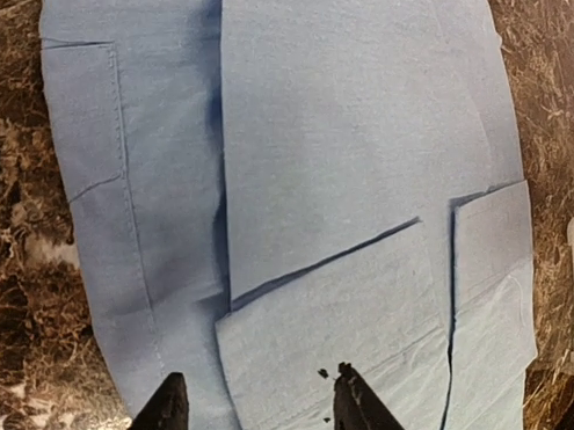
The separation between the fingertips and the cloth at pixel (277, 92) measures 10.1 centimetres.
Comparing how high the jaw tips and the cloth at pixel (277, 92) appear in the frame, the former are lower.
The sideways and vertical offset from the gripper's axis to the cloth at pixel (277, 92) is 0.6 centimetres to the right and 5.7 centimetres up.
